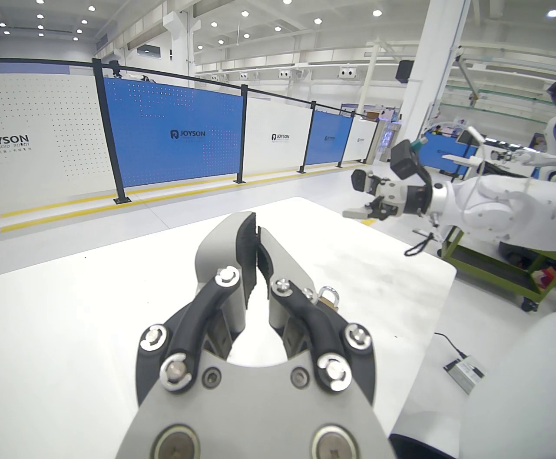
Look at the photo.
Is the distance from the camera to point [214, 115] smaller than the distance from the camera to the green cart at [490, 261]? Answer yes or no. No.
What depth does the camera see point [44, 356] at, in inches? 10.0
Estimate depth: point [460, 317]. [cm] 121.3
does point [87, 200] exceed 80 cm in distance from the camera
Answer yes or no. Yes.
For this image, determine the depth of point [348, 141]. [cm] 434.3
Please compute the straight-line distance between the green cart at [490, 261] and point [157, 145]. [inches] 123.2
